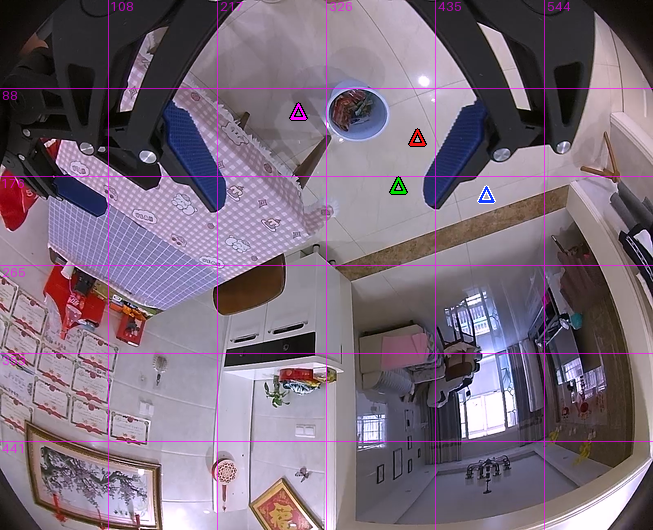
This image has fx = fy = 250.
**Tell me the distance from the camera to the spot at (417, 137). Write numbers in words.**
four feet

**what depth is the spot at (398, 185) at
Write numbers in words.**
five feet

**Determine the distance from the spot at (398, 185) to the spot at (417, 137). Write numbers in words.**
one foot

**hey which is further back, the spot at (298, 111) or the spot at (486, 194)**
the spot at (486, 194)

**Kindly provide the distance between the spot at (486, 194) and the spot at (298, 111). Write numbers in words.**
four feet

